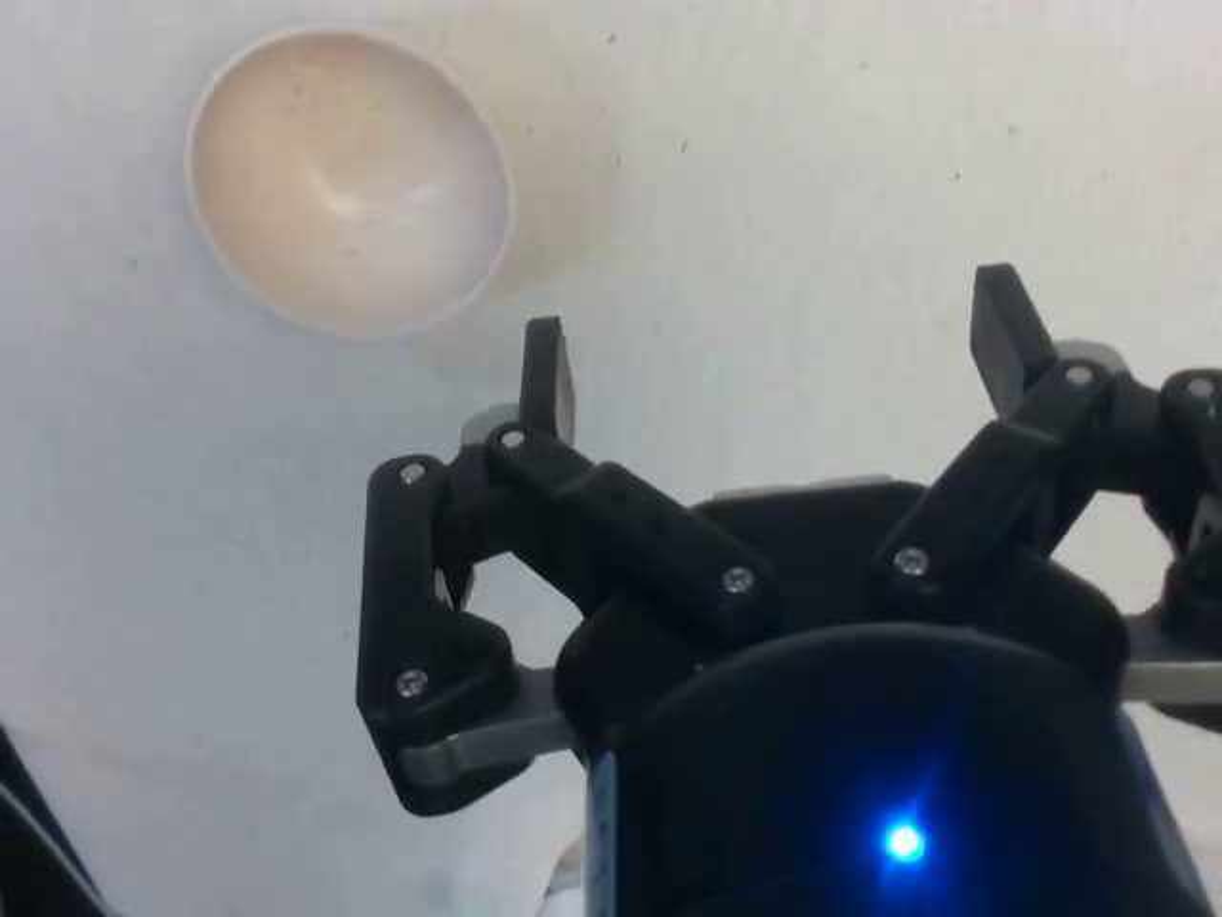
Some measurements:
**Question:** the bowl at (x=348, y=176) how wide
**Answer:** 11.5 cm.

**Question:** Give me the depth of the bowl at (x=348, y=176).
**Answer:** 48.3 cm.

